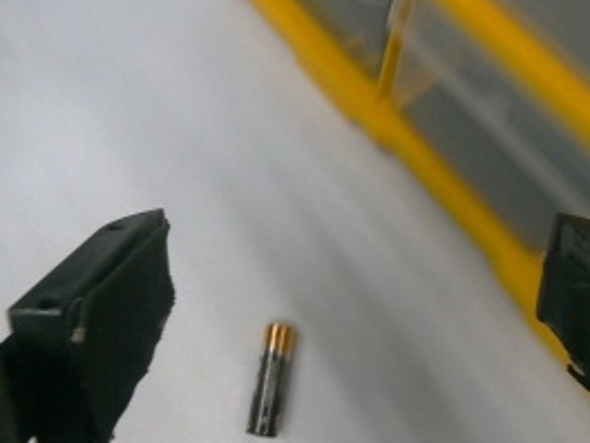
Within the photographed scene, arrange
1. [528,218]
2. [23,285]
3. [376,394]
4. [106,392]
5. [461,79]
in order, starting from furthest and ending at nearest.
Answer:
[23,285], [376,394], [528,218], [461,79], [106,392]

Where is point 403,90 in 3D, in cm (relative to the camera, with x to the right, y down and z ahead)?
(5.4, -6.4, 23.7)

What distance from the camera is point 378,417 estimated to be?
0.226m

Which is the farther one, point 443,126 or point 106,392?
point 443,126

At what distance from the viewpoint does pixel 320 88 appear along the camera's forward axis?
0.289 metres

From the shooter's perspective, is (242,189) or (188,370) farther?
(242,189)

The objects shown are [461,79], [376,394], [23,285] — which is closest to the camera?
[461,79]

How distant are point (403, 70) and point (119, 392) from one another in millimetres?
195

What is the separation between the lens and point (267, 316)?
0.799ft

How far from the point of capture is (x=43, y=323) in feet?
0.209

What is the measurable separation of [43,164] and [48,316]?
0.244 meters

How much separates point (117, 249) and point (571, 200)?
147mm

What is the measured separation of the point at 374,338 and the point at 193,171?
13.3 cm

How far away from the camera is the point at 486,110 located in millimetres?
173

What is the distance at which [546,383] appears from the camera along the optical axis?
22.9cm

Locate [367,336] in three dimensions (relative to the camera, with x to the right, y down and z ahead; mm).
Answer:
(36, 57, 239)

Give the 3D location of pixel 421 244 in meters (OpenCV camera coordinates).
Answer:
(0.067, 0.012, 0.256)

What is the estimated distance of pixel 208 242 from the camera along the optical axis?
0.258 metres

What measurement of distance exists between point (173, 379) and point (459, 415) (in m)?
0.136

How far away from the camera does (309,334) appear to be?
0.788 ft

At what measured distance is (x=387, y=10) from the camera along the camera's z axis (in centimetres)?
19.7

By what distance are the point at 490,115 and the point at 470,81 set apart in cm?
1.4

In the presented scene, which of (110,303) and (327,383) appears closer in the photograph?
(110,303)
